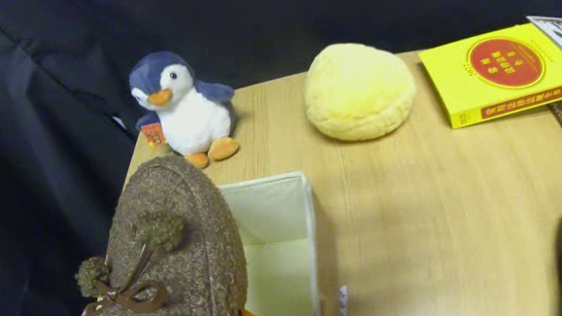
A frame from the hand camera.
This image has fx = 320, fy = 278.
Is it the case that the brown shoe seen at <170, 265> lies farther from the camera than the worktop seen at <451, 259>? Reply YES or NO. NO
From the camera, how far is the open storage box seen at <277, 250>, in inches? 15in
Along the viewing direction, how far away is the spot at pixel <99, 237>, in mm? 830mm
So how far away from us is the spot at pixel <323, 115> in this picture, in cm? 43cm
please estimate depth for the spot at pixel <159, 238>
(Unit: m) 0.13m
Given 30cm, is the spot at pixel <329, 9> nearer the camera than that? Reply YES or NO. NO
